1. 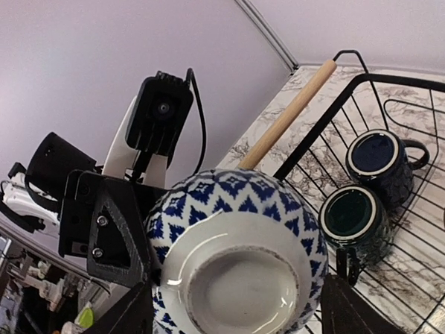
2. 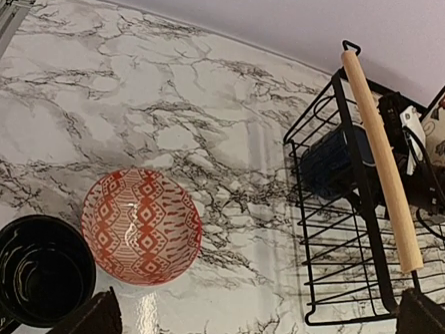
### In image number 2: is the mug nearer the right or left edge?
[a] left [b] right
a

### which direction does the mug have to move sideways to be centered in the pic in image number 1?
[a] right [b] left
b

